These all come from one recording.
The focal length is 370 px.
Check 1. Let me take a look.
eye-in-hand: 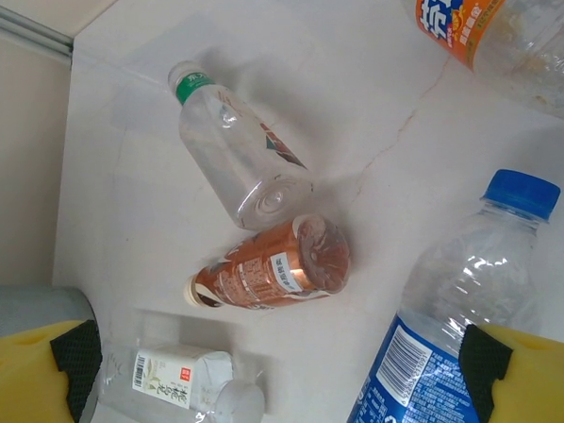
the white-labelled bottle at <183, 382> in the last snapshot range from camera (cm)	30.2
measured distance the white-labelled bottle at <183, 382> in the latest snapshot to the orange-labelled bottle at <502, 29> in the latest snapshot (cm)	31.8
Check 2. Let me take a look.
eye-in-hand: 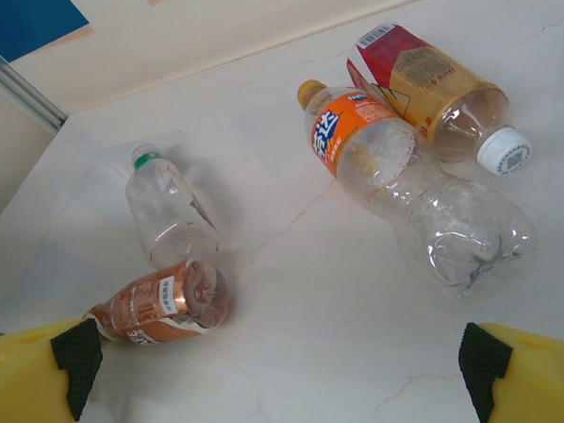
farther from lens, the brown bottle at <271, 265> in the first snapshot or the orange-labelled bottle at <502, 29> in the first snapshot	brown bottle
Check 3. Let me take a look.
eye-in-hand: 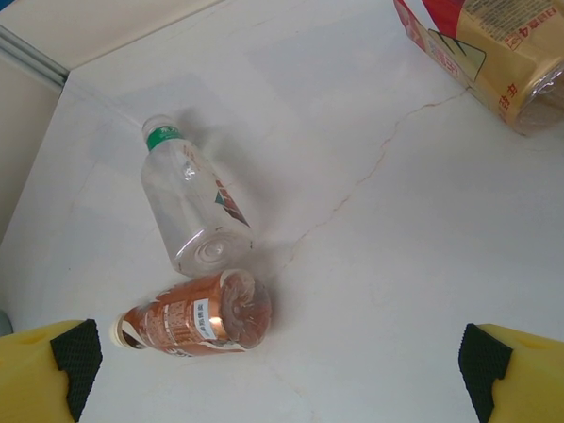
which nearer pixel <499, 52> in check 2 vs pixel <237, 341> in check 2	pixel <237, 341> in check 2
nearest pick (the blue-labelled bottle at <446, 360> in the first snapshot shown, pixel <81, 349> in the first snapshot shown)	pixel <81, 349> in the first snapshot shown
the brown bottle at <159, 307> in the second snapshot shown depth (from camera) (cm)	27.4
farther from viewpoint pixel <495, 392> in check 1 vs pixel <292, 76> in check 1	pixel <292, 76> in check 1
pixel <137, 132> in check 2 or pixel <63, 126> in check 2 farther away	pixel <63, 126> in check 2
